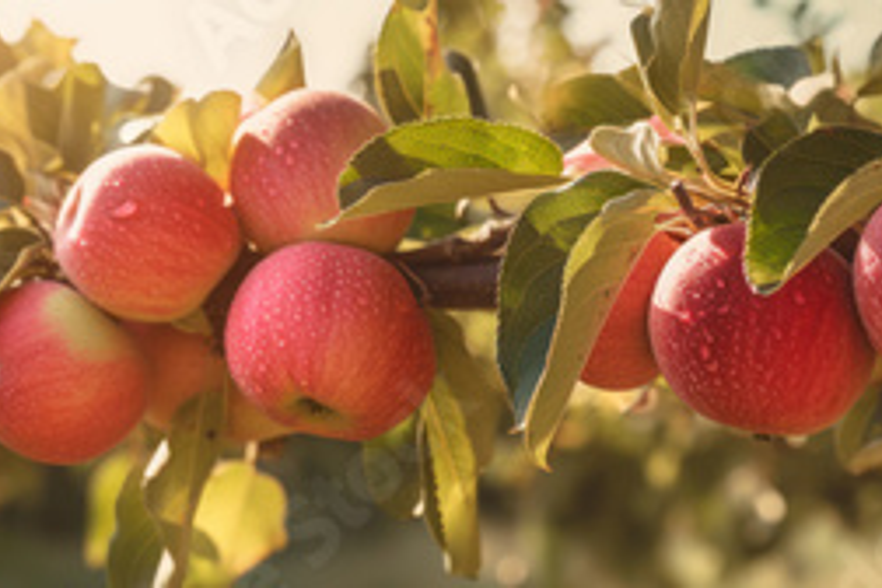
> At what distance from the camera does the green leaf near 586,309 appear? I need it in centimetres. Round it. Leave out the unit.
51
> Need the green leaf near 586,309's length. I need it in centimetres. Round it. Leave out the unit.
9
